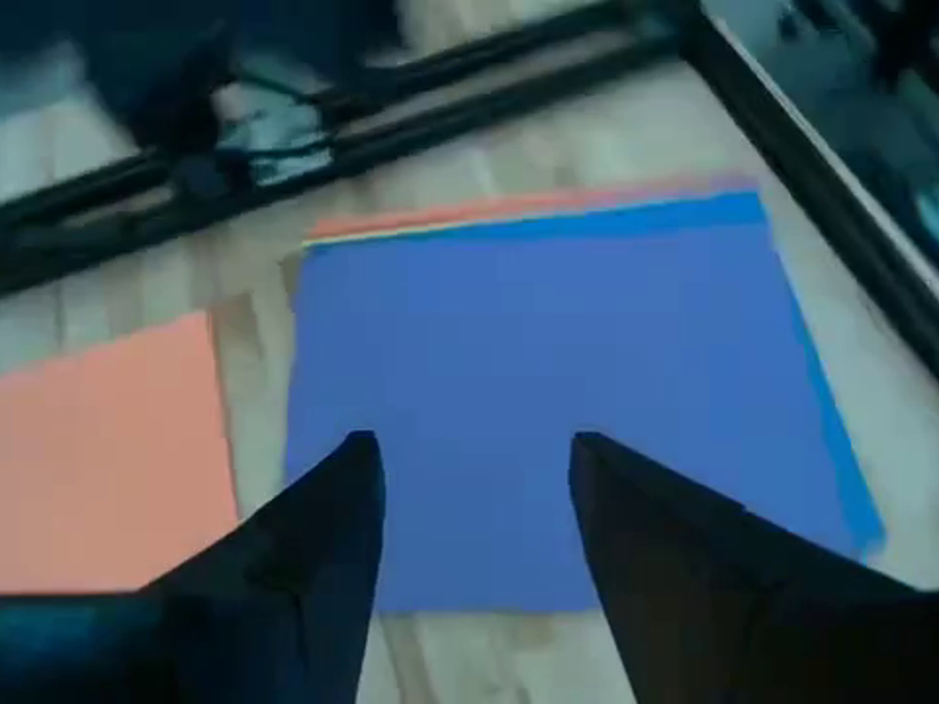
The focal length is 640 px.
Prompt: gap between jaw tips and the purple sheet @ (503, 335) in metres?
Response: 0.285 m.

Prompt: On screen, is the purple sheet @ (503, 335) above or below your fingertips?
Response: Above.

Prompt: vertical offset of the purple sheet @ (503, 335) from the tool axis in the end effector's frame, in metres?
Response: Down by 0.070 m.

